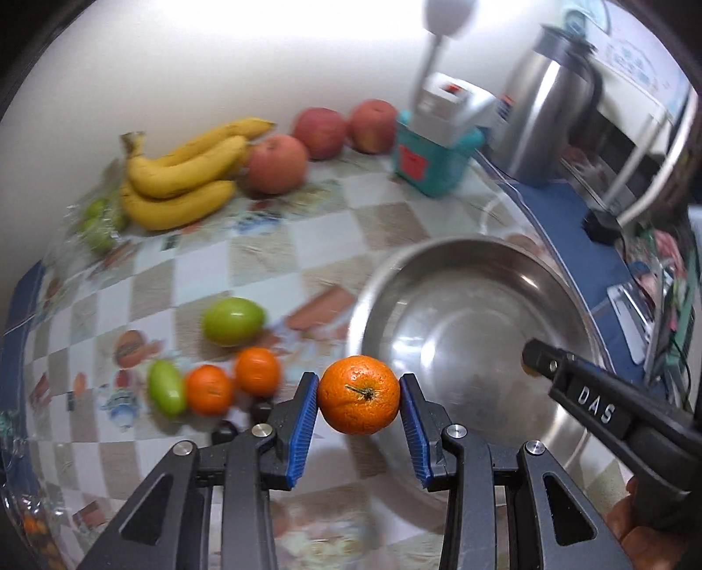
Which one's further back, the long green fruit at (165, 387) or the orange at (358, 394)?
Options: the long green fruit | the orange
Answer: the long green fruit
Tell me the distance from the viewpoint to the steel bowl at (443, 254).
Options: 22.7 cm | 49.3 cm
Answer: 22.7 cm
Please tell me the depth of the round green fruit at (232, 321) as seen from the camera.
Options: 18.8 cm | 38.4 cm
Answer: 18.8 cm
